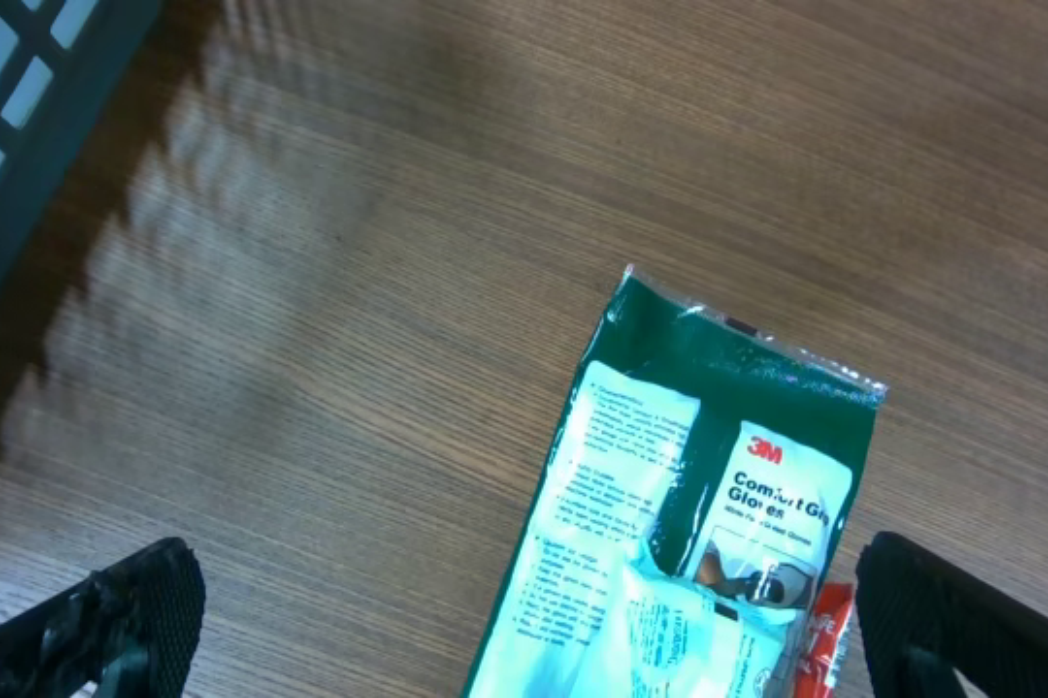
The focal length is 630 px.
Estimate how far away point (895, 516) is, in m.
0.287
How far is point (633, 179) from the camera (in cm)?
30.5
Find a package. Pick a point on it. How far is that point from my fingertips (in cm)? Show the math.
Where the fingertips would meet: at (526, 573), depth ~ 9.5 cm
Package: at (709, 452), depth ~ 26.9 cm
Forward = object depth - fingertip depth = 26.9 - 9.5 = 17.4 cm
Right of the fingertips ~ 7.7 cm
Down from the fingertips ~ 1.0 cm
Straight-line distance = sqrt(forward**2 + right**2 + down**2) = sqrt(17.4**2 + 7.7**2 + 1.0**2) = 19.1 cm
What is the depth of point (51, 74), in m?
0.252
